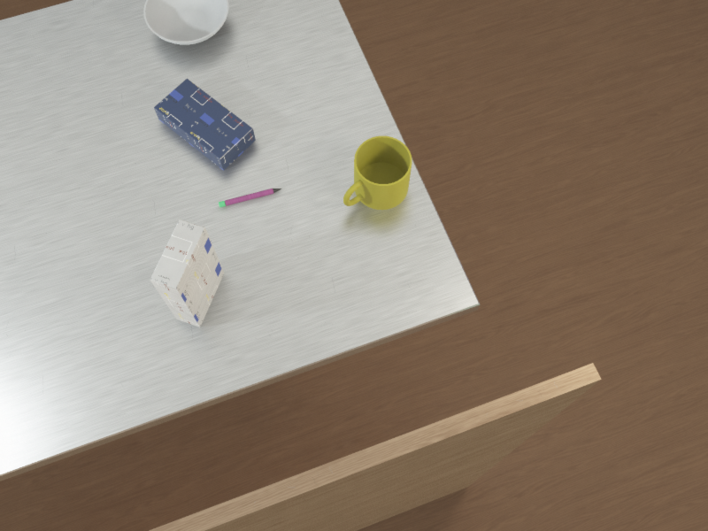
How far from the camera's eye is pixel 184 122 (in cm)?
124.2

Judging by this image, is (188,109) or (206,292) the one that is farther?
(188,109)

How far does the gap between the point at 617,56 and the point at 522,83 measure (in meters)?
0.318

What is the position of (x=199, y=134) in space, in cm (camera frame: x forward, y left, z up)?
(123.3, 25.5, 21.7)

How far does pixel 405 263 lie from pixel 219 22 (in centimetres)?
57.1

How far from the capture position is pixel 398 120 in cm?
221.1

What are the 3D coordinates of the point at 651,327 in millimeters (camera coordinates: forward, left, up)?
(1963, -784, -162)

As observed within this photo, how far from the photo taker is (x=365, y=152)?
1206 millimetres

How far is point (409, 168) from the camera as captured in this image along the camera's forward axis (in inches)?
45.61

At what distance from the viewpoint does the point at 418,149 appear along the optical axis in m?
2.174

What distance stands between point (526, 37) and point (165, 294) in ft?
5.572

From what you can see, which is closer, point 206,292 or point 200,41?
point 206,292

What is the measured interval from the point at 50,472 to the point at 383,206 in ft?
3.816

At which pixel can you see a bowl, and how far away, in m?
[185, 19], 1.369 m

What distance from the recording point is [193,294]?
1.064 meters

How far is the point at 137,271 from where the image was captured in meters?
1.179

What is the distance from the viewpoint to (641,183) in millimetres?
2130

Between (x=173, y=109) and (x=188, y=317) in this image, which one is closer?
(x=188, y=317)
